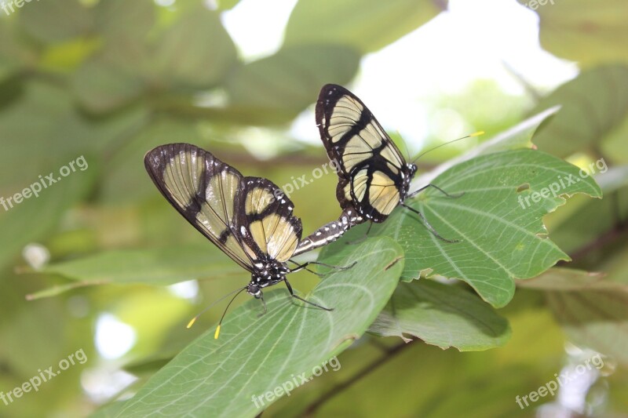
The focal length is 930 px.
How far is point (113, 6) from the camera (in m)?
0.337
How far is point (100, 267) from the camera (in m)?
0.273
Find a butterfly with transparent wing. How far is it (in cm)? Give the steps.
Location: (232, 214)
Edges: (157, 147), (330, 310)
Apparent size = √((330 - 157)² + (310 - 147)²) = 238 px
True size ≈ 6.0 cm
Distance = focal length × true size / apparent size = 930 × 6.0 / 238 = 23.4 cm
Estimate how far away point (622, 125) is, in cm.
32.1
